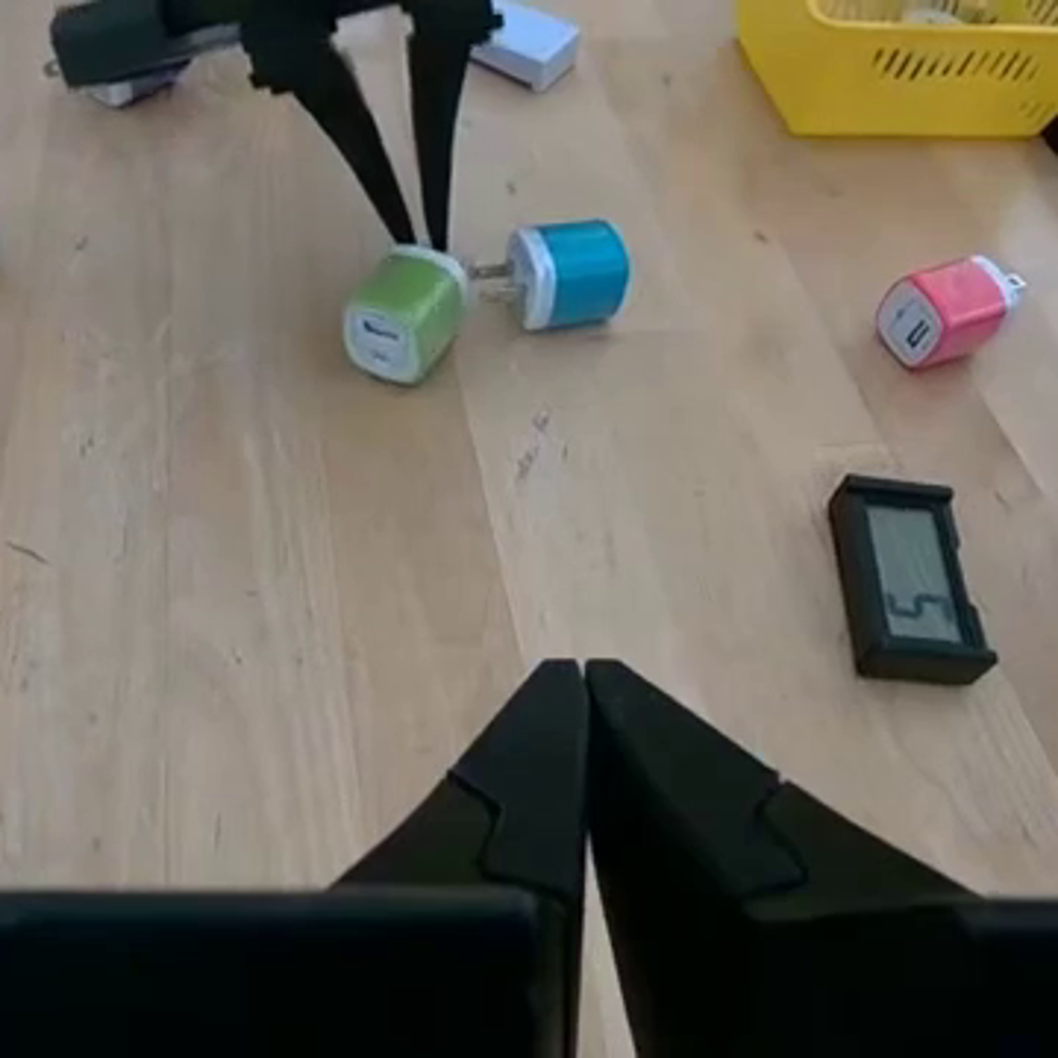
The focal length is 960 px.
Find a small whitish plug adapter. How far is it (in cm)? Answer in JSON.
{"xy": [530, 48], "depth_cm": 41.4}
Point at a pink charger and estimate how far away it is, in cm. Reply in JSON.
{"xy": [947, 307], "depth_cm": 32.5}
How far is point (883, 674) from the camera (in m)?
0.269
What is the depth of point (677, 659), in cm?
26.8
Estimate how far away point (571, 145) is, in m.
0.401
